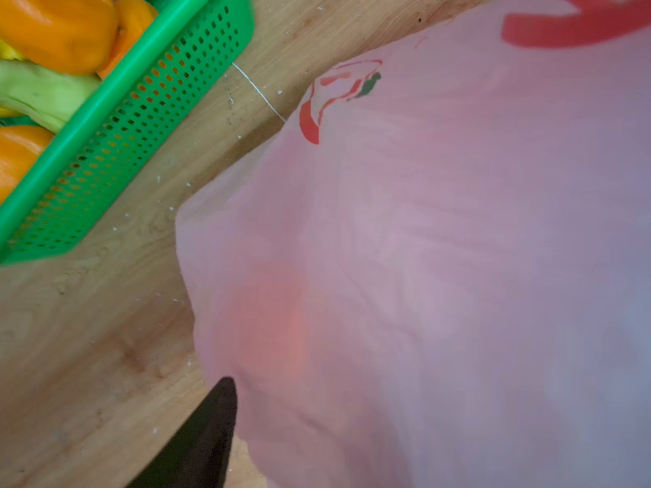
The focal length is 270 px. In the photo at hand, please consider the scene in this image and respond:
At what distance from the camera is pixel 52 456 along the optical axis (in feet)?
0.851

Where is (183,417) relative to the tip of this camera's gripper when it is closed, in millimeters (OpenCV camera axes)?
(-124, 97, 150)

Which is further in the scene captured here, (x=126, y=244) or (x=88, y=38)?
(x=126, y=244)

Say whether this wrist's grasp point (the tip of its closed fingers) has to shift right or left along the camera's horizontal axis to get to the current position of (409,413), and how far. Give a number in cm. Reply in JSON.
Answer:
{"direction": "right", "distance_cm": 6.5}

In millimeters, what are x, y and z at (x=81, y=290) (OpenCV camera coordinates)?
(-244, 43, 266)

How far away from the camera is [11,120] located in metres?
0.241

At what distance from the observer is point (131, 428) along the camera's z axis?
0.251 meters

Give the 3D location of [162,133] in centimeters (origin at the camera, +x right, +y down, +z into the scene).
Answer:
(-15.1, -9.6, 24.5)

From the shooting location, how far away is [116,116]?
7.63 inches

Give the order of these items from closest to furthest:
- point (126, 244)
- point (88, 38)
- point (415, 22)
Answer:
point (88, 38) < point (415, 22) < point (126, 244)

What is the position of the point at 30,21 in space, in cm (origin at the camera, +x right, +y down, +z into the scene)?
(-18.3, -12.8, 15.8)

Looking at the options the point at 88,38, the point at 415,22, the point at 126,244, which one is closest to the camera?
the point at 88,38

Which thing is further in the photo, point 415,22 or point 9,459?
point 9,459

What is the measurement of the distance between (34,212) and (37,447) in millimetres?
223

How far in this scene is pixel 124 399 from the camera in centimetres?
25.4

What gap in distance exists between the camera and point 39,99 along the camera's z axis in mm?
210

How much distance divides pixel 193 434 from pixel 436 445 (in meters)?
0.061

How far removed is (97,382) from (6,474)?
0.415 ft

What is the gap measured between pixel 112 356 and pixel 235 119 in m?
0.242

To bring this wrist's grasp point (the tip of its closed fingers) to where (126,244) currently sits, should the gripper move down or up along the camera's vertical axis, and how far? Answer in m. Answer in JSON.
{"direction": "up", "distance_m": 0.048}

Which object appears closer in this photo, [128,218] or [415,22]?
[415,22]

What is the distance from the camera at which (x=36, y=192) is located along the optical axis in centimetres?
16.9

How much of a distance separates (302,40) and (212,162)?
13.6cm

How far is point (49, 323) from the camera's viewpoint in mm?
268

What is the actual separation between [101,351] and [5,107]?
208mm

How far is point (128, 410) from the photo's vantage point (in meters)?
0.253

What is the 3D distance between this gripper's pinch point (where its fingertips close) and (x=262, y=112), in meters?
0.233
